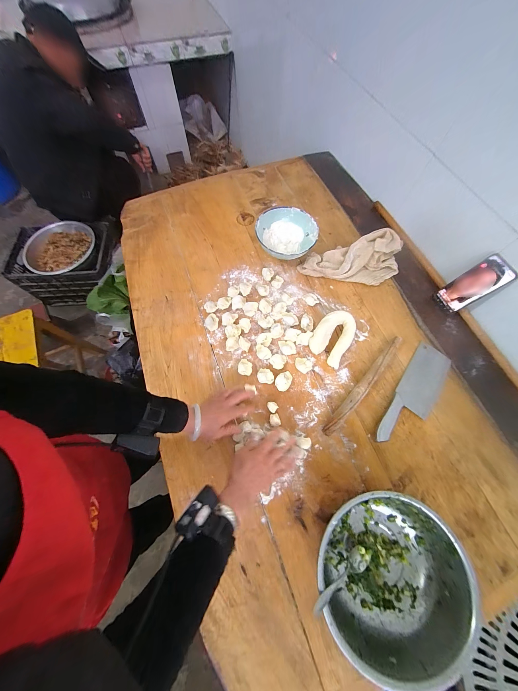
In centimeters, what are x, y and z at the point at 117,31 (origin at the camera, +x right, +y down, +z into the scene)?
(-67.7, -150.3, 109.4)

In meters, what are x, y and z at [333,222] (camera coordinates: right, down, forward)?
(0.249, -0.411, 0.763)

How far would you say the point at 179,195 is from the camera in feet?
2.56

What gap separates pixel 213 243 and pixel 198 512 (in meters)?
0.69

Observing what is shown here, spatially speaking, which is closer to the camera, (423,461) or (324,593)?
(324,593)

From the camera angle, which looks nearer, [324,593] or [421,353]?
[324,593]

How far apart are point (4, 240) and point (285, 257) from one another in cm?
200.2

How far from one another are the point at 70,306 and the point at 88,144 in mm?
828

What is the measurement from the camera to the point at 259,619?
42.1 centimetres

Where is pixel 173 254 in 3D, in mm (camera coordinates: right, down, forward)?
(-268, -285, 720)

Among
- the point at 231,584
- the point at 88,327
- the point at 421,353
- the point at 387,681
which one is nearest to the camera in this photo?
the point at 387,681

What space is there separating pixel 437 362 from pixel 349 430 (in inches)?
12.02

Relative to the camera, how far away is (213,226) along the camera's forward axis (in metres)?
0.74

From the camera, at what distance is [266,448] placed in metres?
0.48

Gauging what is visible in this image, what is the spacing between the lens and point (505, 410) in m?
0.56

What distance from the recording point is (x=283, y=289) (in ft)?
2.16

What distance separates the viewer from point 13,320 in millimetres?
836

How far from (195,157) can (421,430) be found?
7.181 feet

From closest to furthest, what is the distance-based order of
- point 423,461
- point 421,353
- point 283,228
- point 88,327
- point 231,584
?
point 231,584 → point 423,461 → point 421,353 → point 283,228 → point 88,327

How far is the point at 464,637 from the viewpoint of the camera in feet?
1.13

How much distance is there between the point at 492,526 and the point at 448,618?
0.666 feet

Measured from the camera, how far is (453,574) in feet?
1.26

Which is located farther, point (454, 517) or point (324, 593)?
point (454, 517)
